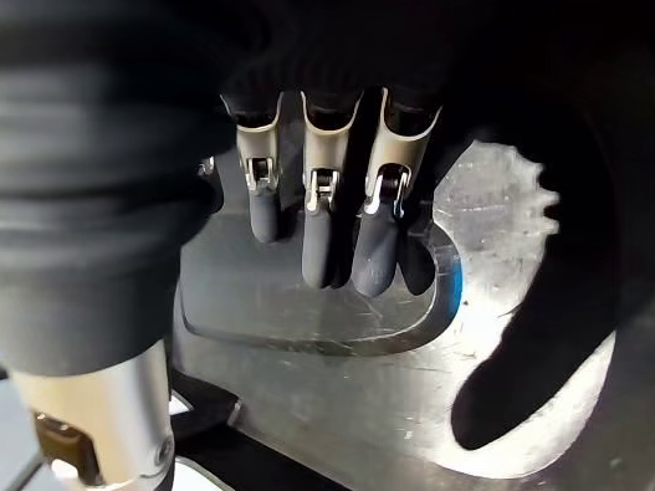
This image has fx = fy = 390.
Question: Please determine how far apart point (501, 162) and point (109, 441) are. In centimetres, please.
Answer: Approx. 11.1 centimetres.

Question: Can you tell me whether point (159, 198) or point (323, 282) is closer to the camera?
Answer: Point (159, 198).

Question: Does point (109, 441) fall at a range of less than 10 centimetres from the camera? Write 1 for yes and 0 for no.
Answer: 1

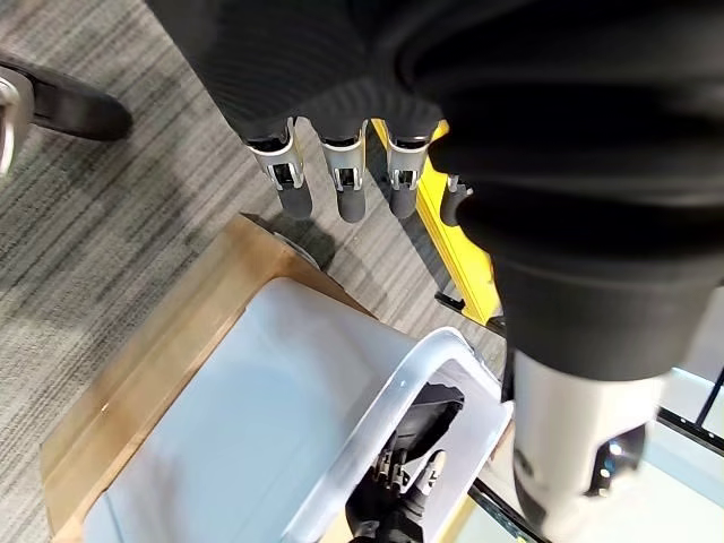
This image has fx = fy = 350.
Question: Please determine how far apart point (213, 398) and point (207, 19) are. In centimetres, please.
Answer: Approx. 45.2 centimetres.

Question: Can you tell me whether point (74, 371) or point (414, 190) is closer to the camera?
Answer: Point (414, 190).

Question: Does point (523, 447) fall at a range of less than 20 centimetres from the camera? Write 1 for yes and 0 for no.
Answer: 1

